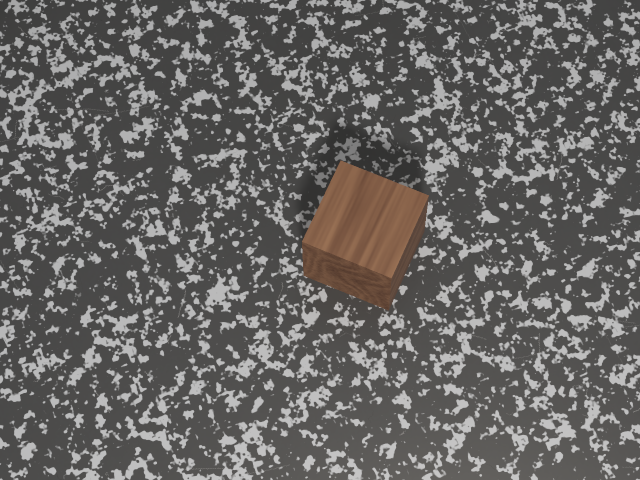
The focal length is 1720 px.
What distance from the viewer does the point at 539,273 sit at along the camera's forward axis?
851 mm

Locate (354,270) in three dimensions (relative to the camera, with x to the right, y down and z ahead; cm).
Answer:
(1.6, 1.4, 81.4)

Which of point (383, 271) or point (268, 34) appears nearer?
point (383, 271)

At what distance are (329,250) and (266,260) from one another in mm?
57

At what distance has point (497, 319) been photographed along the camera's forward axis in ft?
2.77

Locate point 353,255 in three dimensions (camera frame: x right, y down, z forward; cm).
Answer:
(1.6, 0.7, 80.7)

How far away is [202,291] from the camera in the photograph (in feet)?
2.79

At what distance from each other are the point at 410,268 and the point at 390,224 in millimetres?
47

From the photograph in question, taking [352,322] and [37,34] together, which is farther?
[37,34]

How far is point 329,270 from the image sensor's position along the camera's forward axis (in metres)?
0.83

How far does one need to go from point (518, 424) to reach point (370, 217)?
122 millimetres

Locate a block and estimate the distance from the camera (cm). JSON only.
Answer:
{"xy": [364, 235], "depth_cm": 81.0}

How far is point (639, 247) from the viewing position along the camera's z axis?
2.809ft

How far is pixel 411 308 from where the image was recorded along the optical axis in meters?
0.84

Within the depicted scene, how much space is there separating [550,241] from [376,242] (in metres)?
0.10

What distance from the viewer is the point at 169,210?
866mm

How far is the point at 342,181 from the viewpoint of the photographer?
0.82 metres
